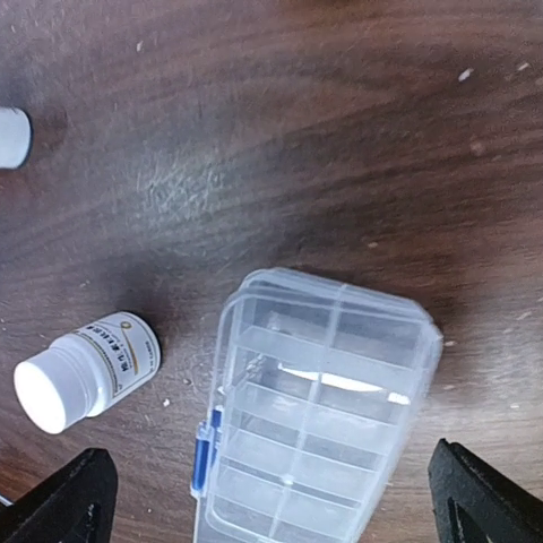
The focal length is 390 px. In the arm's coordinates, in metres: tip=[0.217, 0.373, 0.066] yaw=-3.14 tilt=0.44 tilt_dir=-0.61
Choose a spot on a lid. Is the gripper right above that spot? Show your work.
Lid: at (325, 364)
Where the gripper would land: (321, 389)
Offset right in the picture ≈ 0.001 m
Offset up in the picture ≈ 0.011 m
Picture right, in the arm's axes = (cos(yaw), sin(yaw)) = (cos(-3.14), sin(-3.14)) = (-1.000, -0.002)
Picture up, in the arm's axes = (-sin(yaw), cos(yaw)) = (0.002, -1.000)
Move = offset right × picture right + offset up × picture up = 0.001 × (-1.000, -0.002) + 0.011 × (0.002, -1.000) = (-0.001, -0.011) m
New position = tip + move = (0.217, 0.373) + (-0.001, -0.011) = (0.216, 0.362) m
Length of the move = √((-0.001)² + (-0.011)²) = 0.011 m
Lined up (within 0.02 m)? 0.011 < 0.02, so yes
